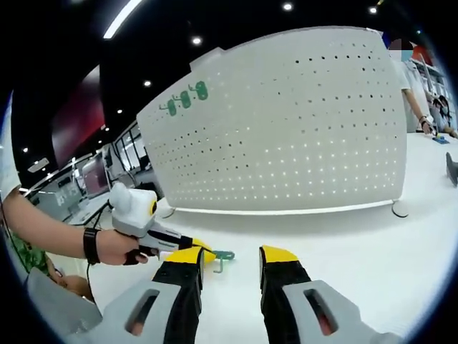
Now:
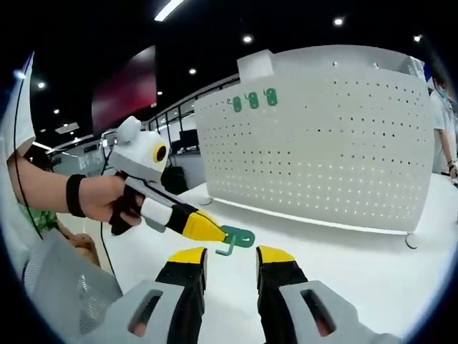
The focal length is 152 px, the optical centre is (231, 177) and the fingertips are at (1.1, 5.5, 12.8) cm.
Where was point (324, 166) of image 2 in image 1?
[285, 148]
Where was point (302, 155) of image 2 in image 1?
[257, 142]
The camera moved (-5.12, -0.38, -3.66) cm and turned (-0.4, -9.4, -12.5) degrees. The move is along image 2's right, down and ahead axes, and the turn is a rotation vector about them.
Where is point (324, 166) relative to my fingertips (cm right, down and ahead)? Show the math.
Match in image 1: (285, 148)
Lens distortion: too large to triangulate
Estimated depth ~ 29.1 cm
Right of the camera ~ 20.7 cm
Down from the camera ~ -2.4 cm
Offset = (right, down, depth) - fingertips = (20.7, -2.4, 29.1) - (1.1, 5.5, 12.8) = (19.6, -7.9, 16.3) cm
If I closed now, would that point be between the fingertips? no
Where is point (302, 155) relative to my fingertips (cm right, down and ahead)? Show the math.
Match in image 1: (257, 142)
Lens distortion: too large to triangulate
Estimated depth ~ 31.8 cm
Right of the camera ~ 16.2 cm
Down from the camera ~ -5.1 cm
Offset = (right, down, depth) - fingertips = (16.2, -5.1, 31.8) - (1.1, 5.5, 12.8) = (15.1, -10.6, 19.0) cm
If I closed now, would that point be between the fingertips? no
